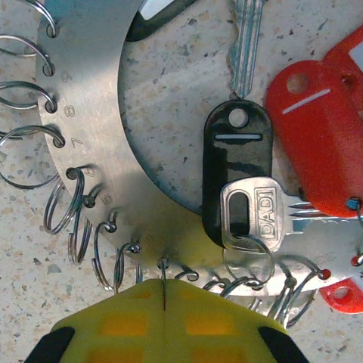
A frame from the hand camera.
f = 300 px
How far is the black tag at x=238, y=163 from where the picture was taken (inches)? 3.9 inches
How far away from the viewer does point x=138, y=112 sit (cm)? 9.9 centimetres
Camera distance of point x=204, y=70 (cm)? 9.6 centimetres
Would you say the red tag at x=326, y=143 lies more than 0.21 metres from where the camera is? nope
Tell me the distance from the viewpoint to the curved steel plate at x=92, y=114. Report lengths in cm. 9.8 centimetres
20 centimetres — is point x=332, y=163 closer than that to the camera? yep
